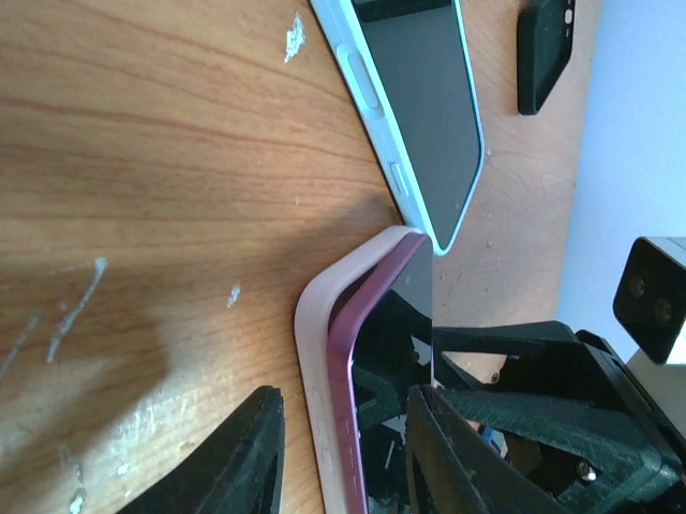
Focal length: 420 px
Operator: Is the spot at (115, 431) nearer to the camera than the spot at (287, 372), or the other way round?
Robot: The spot at (115, 431).
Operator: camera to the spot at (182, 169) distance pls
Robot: Roughly 91 mm.
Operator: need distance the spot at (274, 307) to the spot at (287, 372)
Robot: Roughly 23 mm.
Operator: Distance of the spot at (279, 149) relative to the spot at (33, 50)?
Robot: Roughly 58 mm.
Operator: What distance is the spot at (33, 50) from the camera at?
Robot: Roughly 66 mm.
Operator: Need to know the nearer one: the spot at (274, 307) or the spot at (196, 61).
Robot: The spot at (196, 61).
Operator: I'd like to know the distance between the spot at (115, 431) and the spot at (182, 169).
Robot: Roughly 57 mm.
